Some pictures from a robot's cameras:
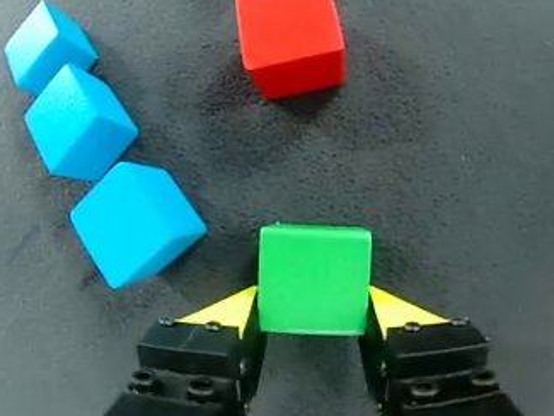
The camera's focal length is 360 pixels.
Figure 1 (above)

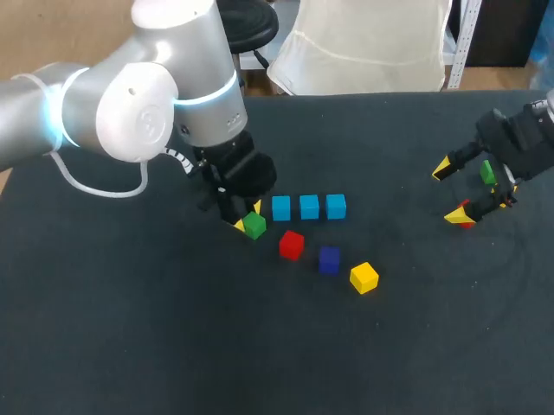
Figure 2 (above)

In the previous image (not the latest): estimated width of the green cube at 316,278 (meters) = 0.030
